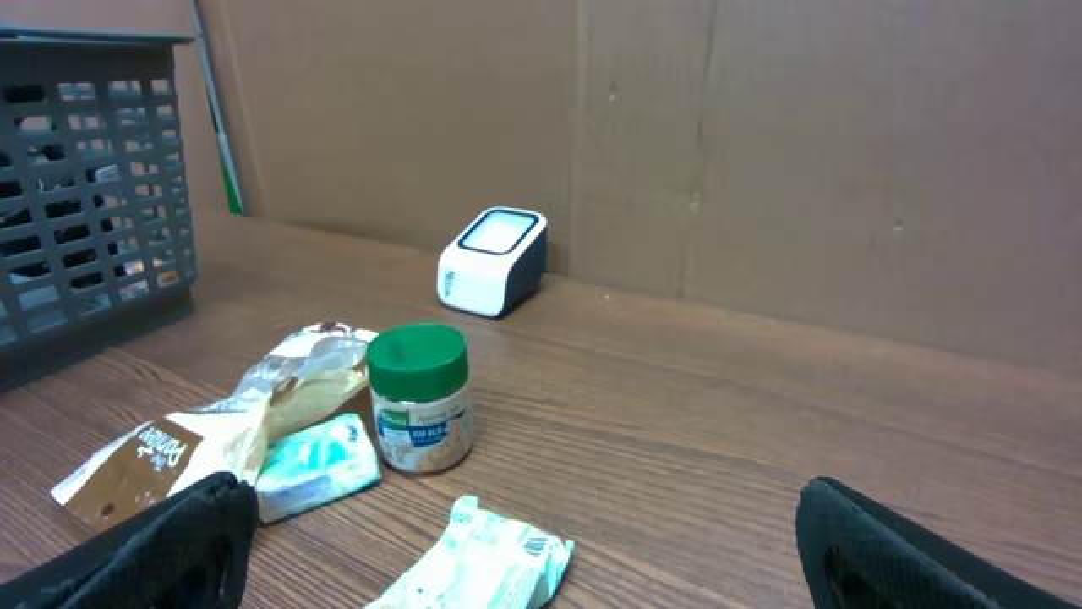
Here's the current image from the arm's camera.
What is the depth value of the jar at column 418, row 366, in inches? The depth is 13.5 in.
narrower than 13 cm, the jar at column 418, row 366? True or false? true
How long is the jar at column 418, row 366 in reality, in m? I'd guess 0.098 m.
